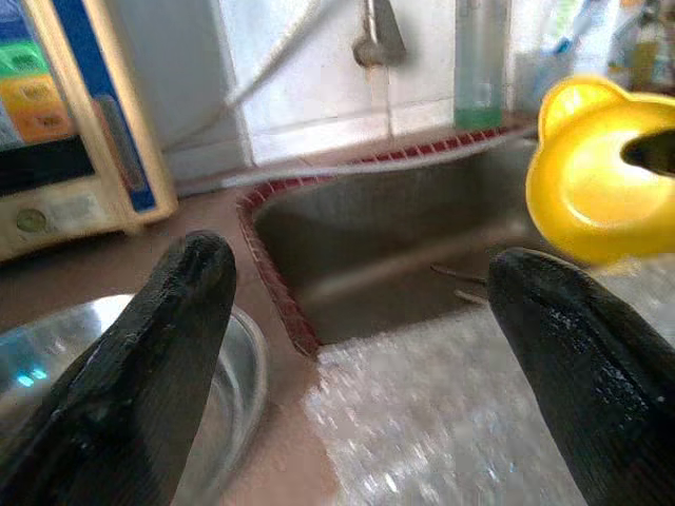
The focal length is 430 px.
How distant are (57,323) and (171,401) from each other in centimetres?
18.8

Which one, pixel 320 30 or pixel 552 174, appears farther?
pixel 320 30

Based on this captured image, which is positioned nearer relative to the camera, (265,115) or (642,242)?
(642,242)

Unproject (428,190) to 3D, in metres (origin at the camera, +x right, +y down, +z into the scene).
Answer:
(0.108, -0.080, 0.521)

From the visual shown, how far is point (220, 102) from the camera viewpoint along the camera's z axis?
477 mm

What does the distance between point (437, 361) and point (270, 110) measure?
0.426m

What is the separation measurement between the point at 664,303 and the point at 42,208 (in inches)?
15.01

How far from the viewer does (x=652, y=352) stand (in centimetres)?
6.2

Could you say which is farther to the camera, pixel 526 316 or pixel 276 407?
pixel 276 407

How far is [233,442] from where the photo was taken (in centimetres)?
17.2

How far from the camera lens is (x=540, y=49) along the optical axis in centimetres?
56.4

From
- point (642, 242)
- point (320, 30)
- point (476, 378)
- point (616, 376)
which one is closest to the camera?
point (616, 376)

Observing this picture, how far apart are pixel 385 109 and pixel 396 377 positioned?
0.478m

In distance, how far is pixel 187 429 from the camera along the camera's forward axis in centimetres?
7.3

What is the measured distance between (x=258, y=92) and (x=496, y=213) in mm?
343

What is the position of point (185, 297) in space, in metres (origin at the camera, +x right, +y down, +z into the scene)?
(-0.028, 0.008, 0.075)

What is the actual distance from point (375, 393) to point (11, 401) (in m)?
0.175

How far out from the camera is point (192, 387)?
0.076 metres

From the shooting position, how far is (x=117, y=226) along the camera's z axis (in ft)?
1.095

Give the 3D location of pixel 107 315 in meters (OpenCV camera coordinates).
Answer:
(-0.124, 0.032, 0.223)

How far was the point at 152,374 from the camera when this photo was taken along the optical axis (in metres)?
0.063

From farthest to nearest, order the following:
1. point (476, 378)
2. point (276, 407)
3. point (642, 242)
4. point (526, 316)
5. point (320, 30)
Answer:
point (320, 30) → point (642, 242) → point (276, 407) → point (476, 378) → point (526, 316)

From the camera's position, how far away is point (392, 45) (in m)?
0.461
